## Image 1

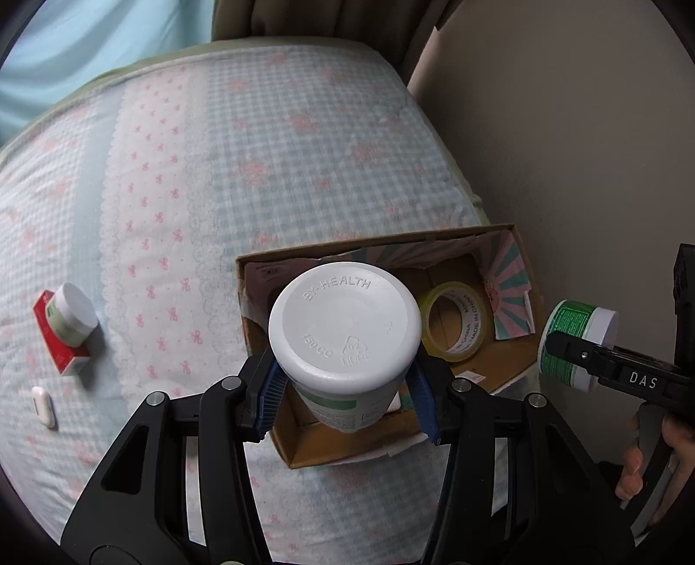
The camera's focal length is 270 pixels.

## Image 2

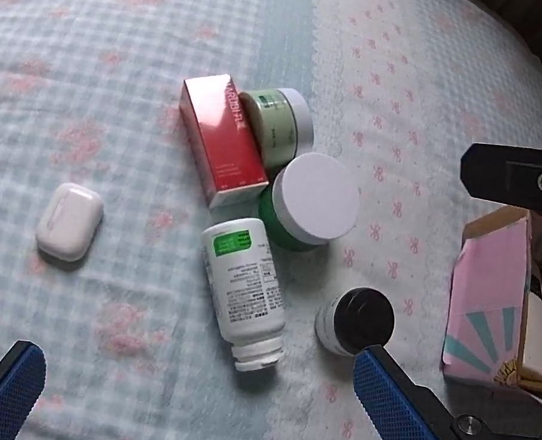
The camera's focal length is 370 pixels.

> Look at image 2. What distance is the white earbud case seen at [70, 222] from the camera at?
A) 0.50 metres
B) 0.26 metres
B
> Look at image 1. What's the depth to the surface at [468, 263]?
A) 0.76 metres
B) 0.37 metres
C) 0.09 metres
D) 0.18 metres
B
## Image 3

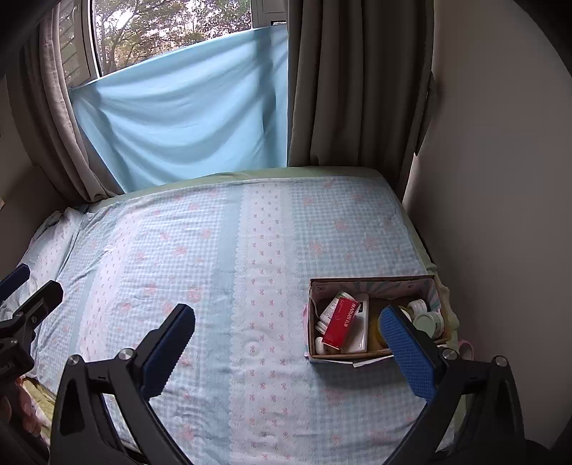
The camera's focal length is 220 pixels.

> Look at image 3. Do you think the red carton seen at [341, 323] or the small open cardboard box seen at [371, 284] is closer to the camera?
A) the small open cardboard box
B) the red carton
B
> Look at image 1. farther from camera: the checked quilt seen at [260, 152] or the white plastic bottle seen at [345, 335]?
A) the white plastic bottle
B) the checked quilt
B
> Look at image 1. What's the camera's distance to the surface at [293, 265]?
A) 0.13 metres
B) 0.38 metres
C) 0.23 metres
C
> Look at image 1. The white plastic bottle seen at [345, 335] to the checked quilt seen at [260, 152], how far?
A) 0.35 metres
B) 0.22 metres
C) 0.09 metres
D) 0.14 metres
A
